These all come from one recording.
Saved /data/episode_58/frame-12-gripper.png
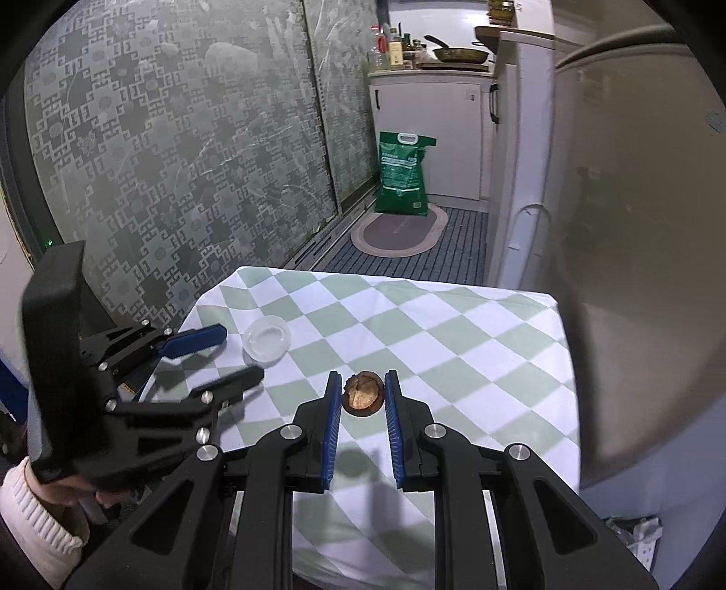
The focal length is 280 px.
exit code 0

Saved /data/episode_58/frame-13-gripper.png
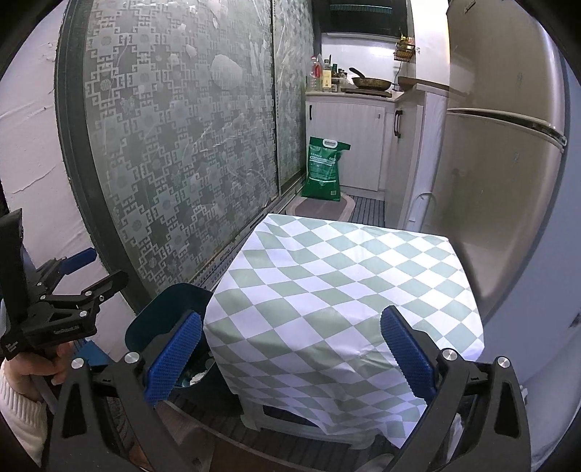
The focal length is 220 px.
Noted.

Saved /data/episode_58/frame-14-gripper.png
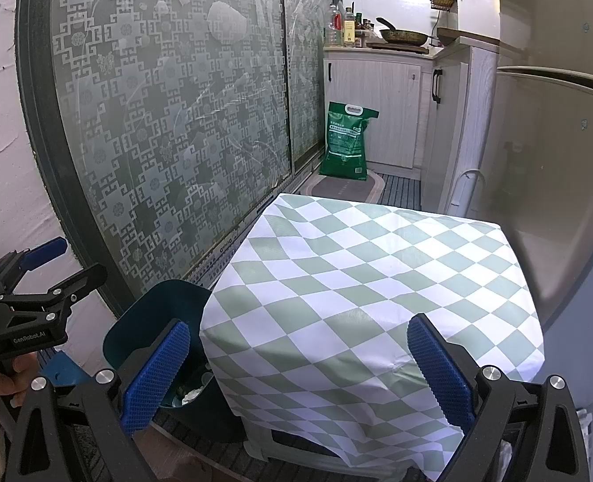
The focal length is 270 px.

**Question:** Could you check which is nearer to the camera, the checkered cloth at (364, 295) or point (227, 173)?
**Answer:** the checkered cloth at (364, 295)

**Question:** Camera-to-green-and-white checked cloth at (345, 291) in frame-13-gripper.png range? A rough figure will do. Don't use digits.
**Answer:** two hundred forty-three millimetres

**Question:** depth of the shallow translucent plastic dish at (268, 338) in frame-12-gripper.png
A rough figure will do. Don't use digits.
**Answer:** two hundred twenty-two millimetres

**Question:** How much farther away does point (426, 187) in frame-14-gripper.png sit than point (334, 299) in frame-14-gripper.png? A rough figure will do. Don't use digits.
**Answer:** seven hundred eighty-three millimetres

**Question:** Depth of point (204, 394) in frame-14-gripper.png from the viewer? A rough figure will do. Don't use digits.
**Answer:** three hundred fifteen millimetres

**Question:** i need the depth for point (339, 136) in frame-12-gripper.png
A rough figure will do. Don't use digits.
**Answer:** one thousand forty-nine millimetres

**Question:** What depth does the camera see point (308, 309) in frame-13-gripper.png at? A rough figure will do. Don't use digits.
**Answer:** two hundred fifteen millimetres

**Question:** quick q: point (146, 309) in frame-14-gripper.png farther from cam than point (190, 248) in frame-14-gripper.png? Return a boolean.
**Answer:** false

